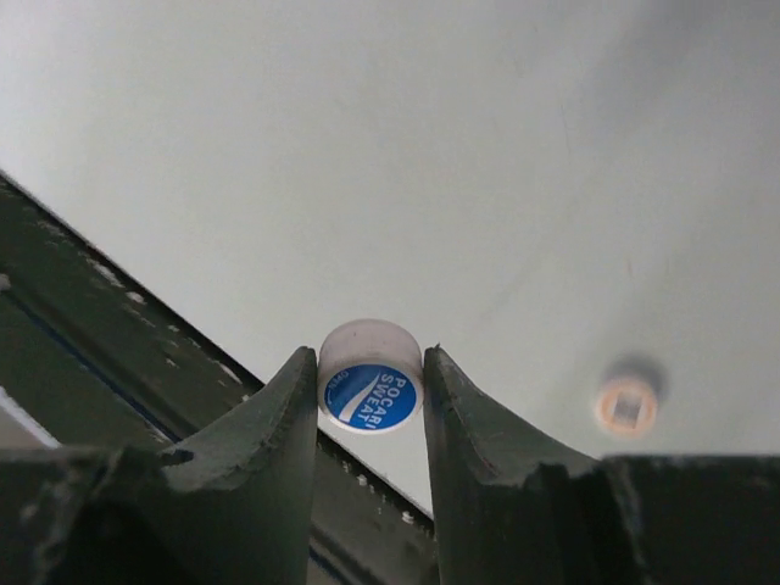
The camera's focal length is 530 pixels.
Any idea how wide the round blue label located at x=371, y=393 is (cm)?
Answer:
2.4 centimeters
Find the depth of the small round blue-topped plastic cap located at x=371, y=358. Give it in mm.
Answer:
131 millimeters
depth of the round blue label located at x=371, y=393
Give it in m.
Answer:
0.135 meters
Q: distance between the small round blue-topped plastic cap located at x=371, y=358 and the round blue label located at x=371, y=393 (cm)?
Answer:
1.0 centimeters
